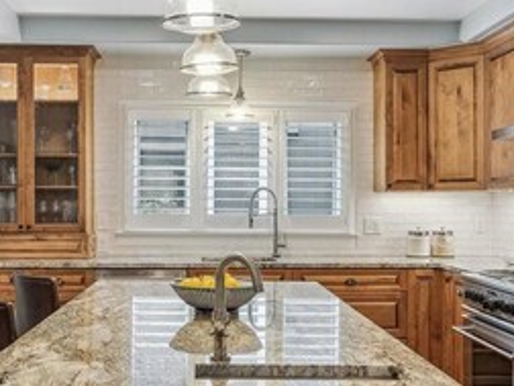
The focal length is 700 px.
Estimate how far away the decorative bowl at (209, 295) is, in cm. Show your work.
Opposite edges: (174, 291), (257, 292)
Physical span ≈ 26.5 cm
Span in the image = √((257 - 174)² + (292 - 291)²) = 83 px
Depth = focal length · physical span / span in the image = 700 · 26.5 / 83 = 223.5 cm
